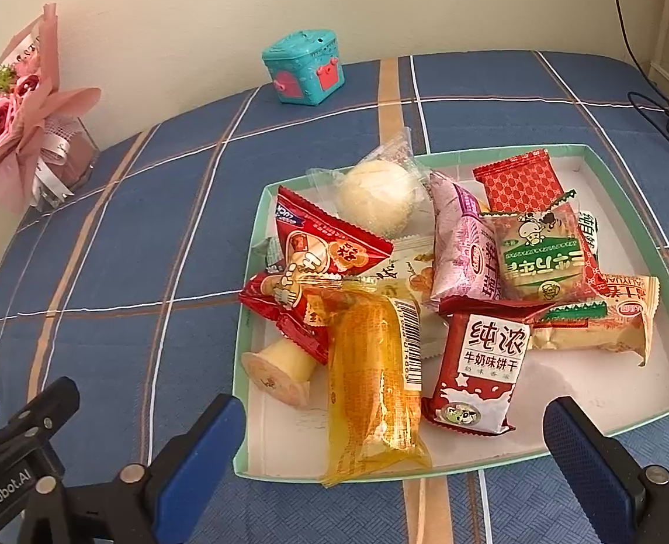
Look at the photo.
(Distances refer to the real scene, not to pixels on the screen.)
- measured distance the spot at pixel (121, 230) to the spot at pixel (510, 237): 43 cm.
- measured distance the spot at pixel (533, 498) to the spot at pixel (205, 147): 50 cm.
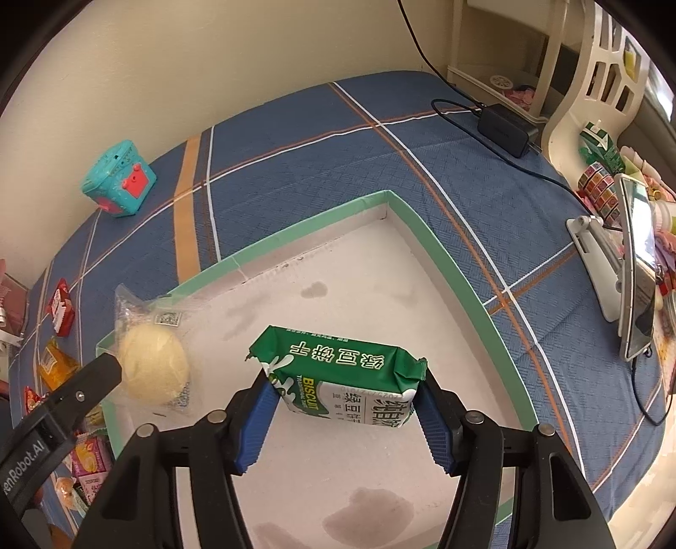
- measured distance the spot at pixel (124, 266) to the spot at pixel (466, 223): 35 cm.
- measured distance the spot at pixel (317, 342) to the spot at pixel (380, 169): 18 cm.
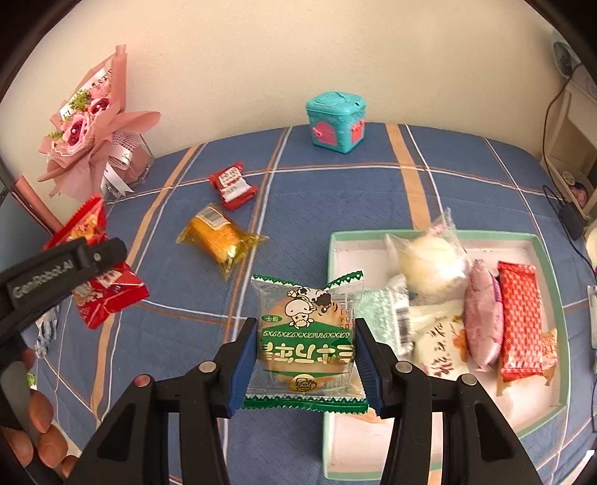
- measured distance the spot at pixel (218, 78) to the spot at pixel (279, 336): 52 cm.
- measured distance the spot at pixel (302, 414) to the spot at pixel (187, 278): 21 cm.
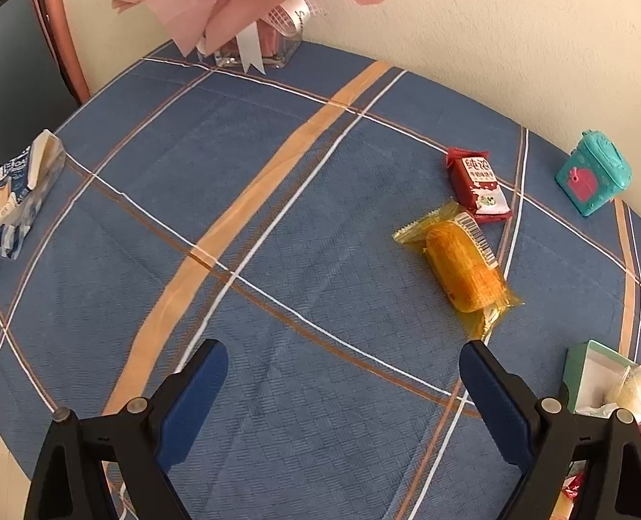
- measured distance the spot at pixel (238, 45) to the spot at pixel (446, 118): 27 cm.
- measured distance the spot at pixel (514, 222) to the spot at pixel (399, 332): 17 cm.
